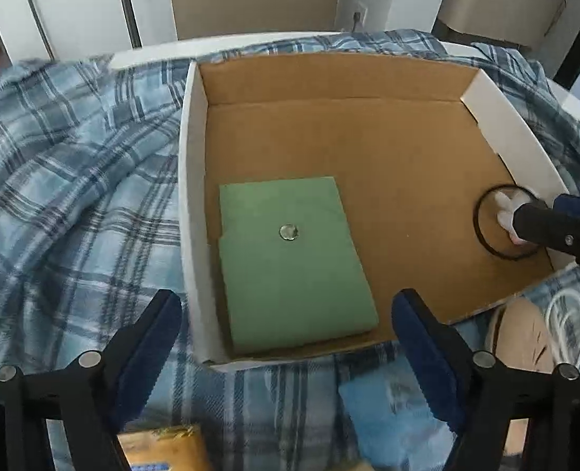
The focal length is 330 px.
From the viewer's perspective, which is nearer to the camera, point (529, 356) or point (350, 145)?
point (529, 356)

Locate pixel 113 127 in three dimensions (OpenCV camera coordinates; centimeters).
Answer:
(-13.2, -7.8, 20.6)

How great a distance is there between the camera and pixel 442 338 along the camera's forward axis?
0.263 ft

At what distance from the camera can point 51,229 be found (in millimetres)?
148

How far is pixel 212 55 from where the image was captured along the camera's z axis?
257 mm

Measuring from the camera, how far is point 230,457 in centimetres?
12.3

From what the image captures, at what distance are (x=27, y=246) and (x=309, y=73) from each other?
0.706ft

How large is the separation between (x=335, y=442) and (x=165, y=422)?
79 mm

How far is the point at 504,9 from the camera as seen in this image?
93.9 cm

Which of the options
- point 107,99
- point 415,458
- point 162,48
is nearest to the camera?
point 415,458

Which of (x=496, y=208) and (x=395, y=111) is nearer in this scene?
(x=496, y=208)

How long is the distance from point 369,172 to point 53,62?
0.302 metres

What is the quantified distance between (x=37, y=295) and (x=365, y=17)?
4.791 feet

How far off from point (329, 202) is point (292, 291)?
6.0 centimetres

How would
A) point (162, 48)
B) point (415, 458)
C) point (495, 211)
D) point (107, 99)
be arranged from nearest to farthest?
point (415, 458)
point (495, 211)
point (107, 99)
point (162, 48)

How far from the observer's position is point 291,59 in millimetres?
196

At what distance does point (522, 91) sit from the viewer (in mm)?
235

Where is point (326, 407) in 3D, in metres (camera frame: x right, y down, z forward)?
(0.017, 0.079, 0.133)

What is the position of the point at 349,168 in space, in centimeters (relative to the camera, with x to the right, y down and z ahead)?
(3.8, -4.3, 20.2)

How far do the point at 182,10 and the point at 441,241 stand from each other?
3.139 feet

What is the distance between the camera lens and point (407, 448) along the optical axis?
0.103 m

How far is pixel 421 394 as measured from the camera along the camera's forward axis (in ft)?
0.367

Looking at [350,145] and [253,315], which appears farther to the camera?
[350,145]
